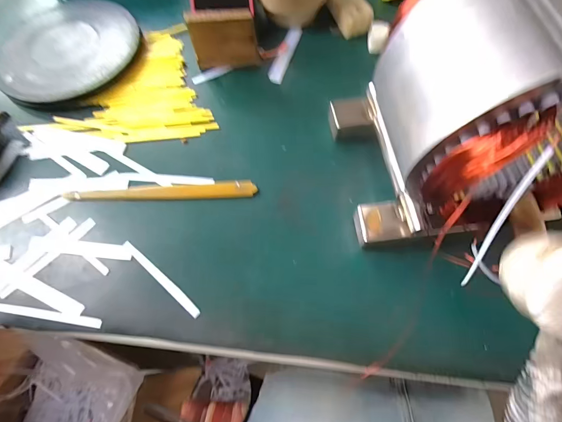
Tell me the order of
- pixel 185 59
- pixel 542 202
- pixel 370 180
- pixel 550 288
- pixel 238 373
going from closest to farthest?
pixel 550 288 < pixel 542 202 < pixel 370 180 < pixel 185 59 < pixel 238 373

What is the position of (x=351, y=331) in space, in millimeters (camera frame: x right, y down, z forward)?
(68, 116, 292)

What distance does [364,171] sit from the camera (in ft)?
1.175

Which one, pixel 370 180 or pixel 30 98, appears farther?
pixel 30 98

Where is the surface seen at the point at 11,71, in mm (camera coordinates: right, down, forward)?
(-361, -185, 431)

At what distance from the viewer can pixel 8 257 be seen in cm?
32.3

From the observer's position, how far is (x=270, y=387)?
17.56 inches

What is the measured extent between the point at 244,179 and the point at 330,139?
11.4cm

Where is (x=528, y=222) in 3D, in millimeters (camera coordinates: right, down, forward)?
(199, 10, 249)

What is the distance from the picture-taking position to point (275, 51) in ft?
1.467

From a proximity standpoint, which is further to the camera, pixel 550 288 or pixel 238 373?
pixel 238 373

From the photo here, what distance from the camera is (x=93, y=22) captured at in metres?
0.456

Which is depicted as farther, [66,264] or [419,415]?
[419,415]

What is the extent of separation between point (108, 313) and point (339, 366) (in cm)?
22.5

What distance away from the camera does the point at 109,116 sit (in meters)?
0.404

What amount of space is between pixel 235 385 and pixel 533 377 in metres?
0.825

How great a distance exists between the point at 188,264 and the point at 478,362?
0.290 metres

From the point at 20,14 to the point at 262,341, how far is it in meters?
0.590

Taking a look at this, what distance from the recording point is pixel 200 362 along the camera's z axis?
0.894 meters

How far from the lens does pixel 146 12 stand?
1.688ft

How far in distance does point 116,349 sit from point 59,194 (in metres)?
0.502

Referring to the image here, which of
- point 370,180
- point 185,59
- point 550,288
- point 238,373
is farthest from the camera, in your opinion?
point 238,373

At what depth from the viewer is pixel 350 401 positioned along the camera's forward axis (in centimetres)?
40.7
